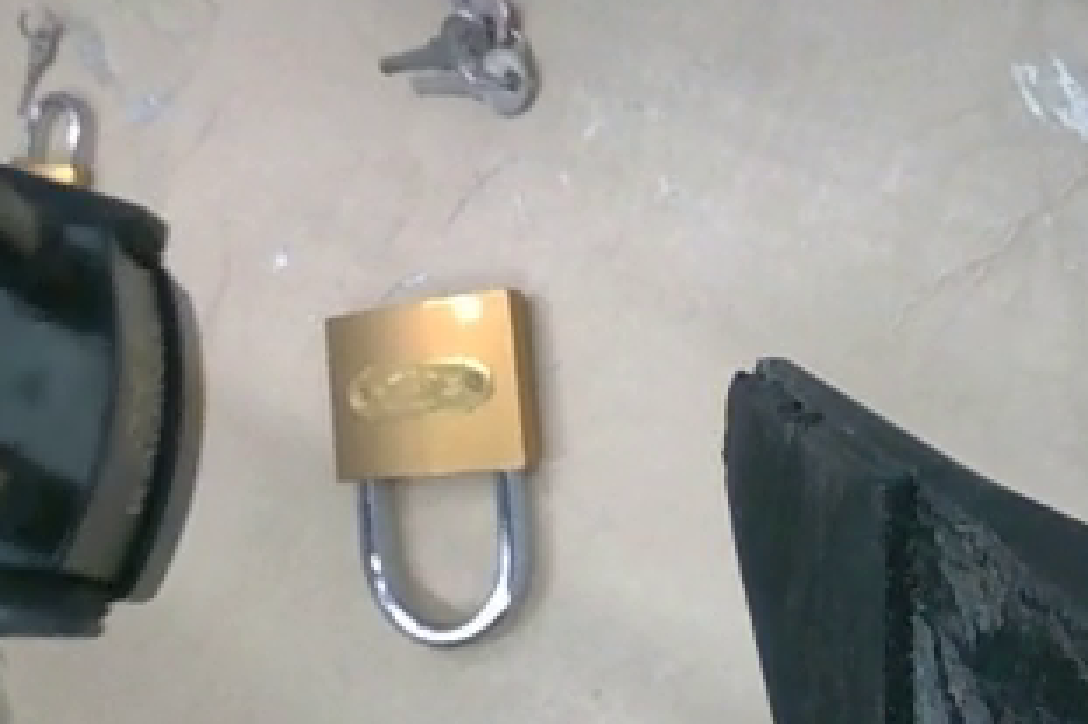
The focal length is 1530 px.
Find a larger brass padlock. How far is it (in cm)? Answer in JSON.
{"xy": [428, 355], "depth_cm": 44.1}
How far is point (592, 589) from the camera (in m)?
0.420
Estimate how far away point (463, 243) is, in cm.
45.7
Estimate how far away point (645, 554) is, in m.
0.412
